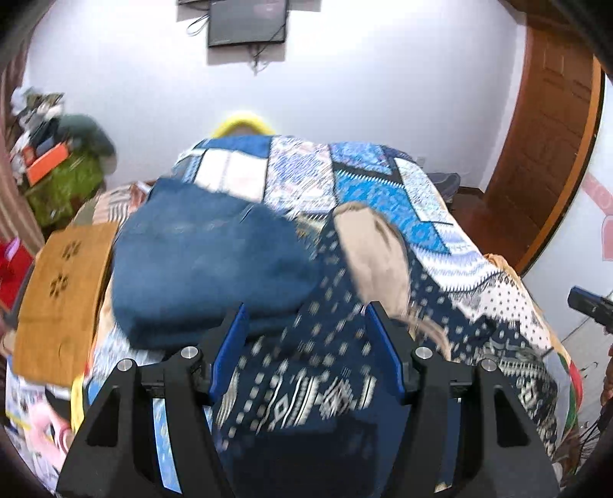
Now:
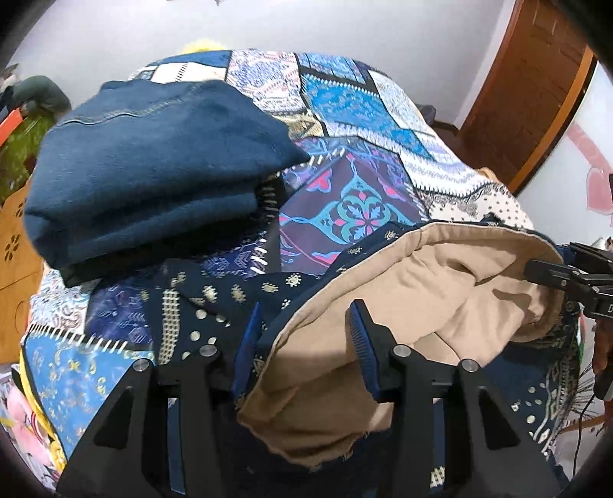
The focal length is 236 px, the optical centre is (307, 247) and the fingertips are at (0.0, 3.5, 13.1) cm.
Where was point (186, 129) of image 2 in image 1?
[241, 259]
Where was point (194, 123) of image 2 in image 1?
[247, 254]
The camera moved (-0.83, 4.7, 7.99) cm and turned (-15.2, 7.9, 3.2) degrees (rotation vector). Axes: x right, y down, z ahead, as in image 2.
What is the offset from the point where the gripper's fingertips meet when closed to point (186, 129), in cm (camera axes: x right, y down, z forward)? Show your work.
Match in image 1: (241, 259)
Lens distortion: too large to triangulate
Estimated depth ≈ 14.0 cm
Right of the camera ≈ -8.9 cm
Down from the camera ≈ -8.7 cm
Offset = (right, down, depth) − fingertips = (-8.9, -8.7, 14.0) − (0.0, 3.5, 13.1) = (-8.9, -12.2, 0.9) cm
Would closing now pinch that exact spot? no
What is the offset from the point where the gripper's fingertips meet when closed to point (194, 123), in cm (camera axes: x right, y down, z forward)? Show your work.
Match in image 1: (247, 254)
Lens distortion: too large to triangulate
Estimated depth ≈ 14.6 cm
Right of the camera ≈ -8.6 cm
Down from the camera ≈ -9.5 cm
Offset = (right, down, depth) − fingertips = (-8.6, -9.5, 14.6) − (0.0, 3.5, 13.1) = (-8.6, -13.0, 1.5) cm
Would closing now pinch that exact spot? no
